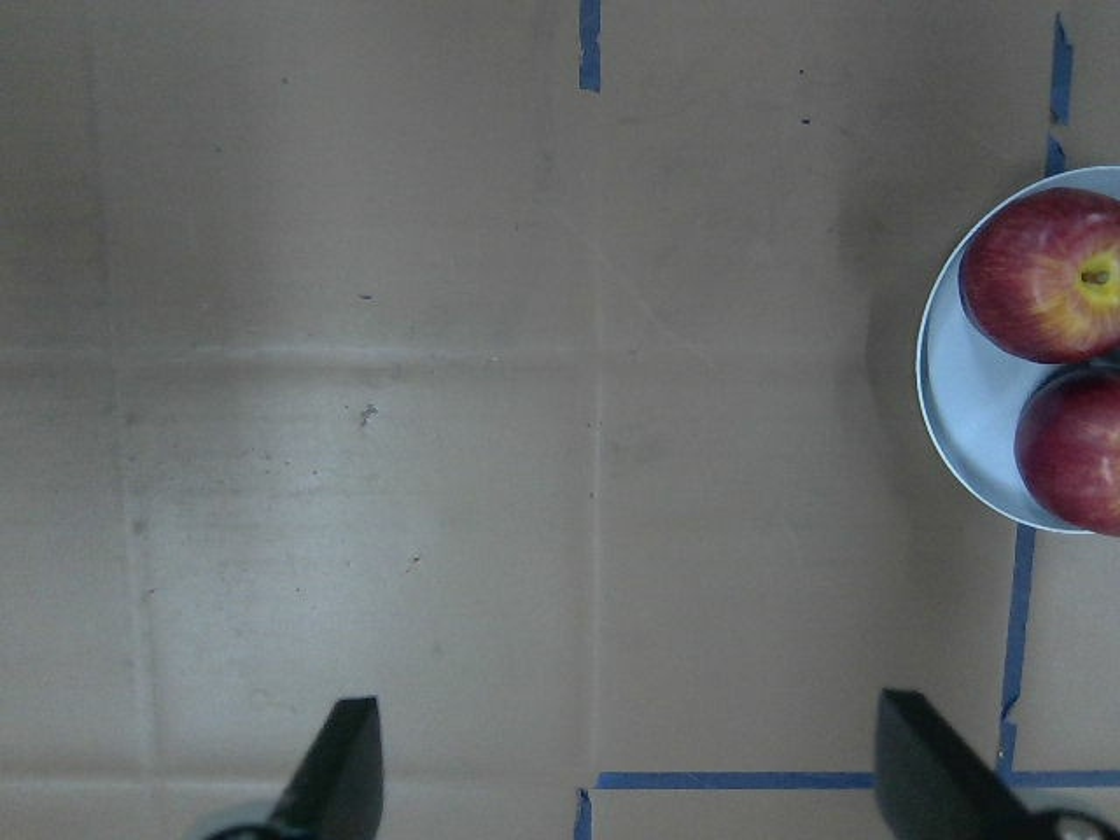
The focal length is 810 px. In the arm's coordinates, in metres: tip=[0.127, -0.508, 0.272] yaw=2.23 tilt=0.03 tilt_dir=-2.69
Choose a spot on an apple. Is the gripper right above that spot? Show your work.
Apple: at (1040, 266)
Going straight down, the gripper lands at: (588, 492)
Error right in the picture ~ 0.192 m
Error up in the picture ~ 0.106 m
Picture right, in the arm's axes = (cos(yaw), sin(yaw)) = (cos(2.23), sin(2.23)) = (-0.612, 0.790)
Picture up, in the arm's axes = (-sin(yaw), cos(yaw)) = (-0.790, -0.612)
Move = error right * picture right + error up * picture up = 0.192 * (-0.612, 0.790) + 0.106 * (-0.790, -0.612) = (-0.201, 0.087) m
Goal = tip + move = (0.127, -0.508) + (-0.201, 0.087) = (-0.074, -0.421) m
Distance to move = sqrt((-0.201)**2 + 0.087**2) = 0.219 m
Lined up (within 0.02 m)? 0.219 >= 0.02, so no
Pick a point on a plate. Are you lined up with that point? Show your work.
Plate: at (973, 385)
Going straight down, the gripper lands at: (588, 492)
Error right in the picture ~ 0.197 m
Error up in the picture ~ 0.054 m
Picture right, in the arm's axes = (cos(yaw), sin(yaw)) = (cos(2.23), sin(2.23)) = (-0.612, 0.790)
Picture up, in the arm's axes = (-sin(yaw), cos(yaw)) = (-0.790, -0.612)
Move = error right * picture right + error up * picture up = 0.197 * (-0.612, 0.790) + 0.054 * (-0.790, -0.612) = (-0.163, 0.123) m
Goal = tip + move = (0.127, -0.508) + (-0.163, 0.123) = (-0.036, -0.385) m
Distance to move = sqrt((-0.163)**2 + 0.123**2) = 0.204 m
Lined up (within 0.02 m)? 0.204 >= 0.02, so no
